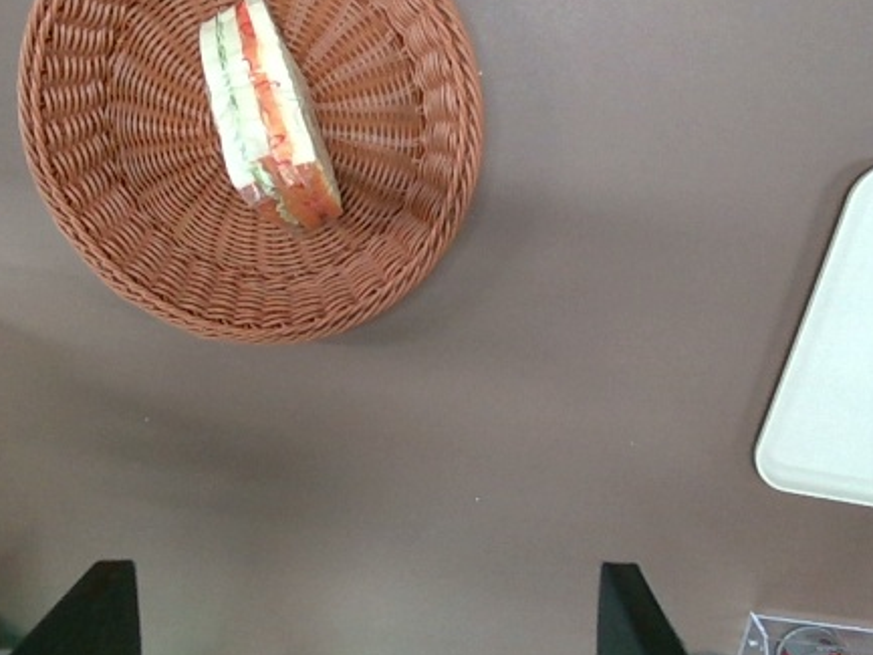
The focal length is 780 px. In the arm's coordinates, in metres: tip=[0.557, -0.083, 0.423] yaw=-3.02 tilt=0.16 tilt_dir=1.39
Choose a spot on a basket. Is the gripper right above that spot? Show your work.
Basket: at (105, 230)
Going straight down, the gripper lands at: (437, 227)
Error right in the picture ≈ -0.227 m
Error up in the picture ≈ -0.003 m
Picture right, in the arm's axes = (cos(yaw), sin(yaw)) = (cos(-3.02), sin(-3.02)) = (-0.993, -0.121)
Picture up, in the arm's axes = (-sin(yaw), cos(yaw)) = (0.121, -0.993)
Move = error right * picture right + error up * picture up = -0.227 * (-0.993, -0.121) + (-0.003) * (0.121, -0.993) = (0.225, 0.030) m
Target = tip + move = (0.557, -0.083) + (0.225, 0.030) = (0.782, -0.053) m
Length of the move = sqrt(0.225^2 + 0.030^2) = 0.227 m
Lined up (within 0.02 m)? 0.227 >= 0.02, so no
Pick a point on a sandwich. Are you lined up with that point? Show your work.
Sandwich: at (269, 109)
Going straight down, the gripper lands at: (437, 227)
Error right in the picture ≈ -0.092 m
Error up in the picture ≈ 0.079 m
Picture right, in the arm's axes = (cos(yaw), sin(yaw)) = (cos(-3.02), sin(-3.02)) = (-0.993, -0.121)
Picture up, in the arm's axes = (-sin(yaw), cos(yaw)) = (0.121, -0.993)
Move = error right * picture right + error up * picture up = -0.092 * (-0.993, -0.121) + 0.079 * (0.121, -0.993) = (0.101, -0.067) m
Target = tip + move = (0.557, -0.083) + (0.101, -0.067) = (0.658, -0.150) m
Length of the move = sqrt(0.101^2 + (-0.067)^2) = 0.121 m
Lined up (within 0.02 m)? 0.121 >= 0.02, so no
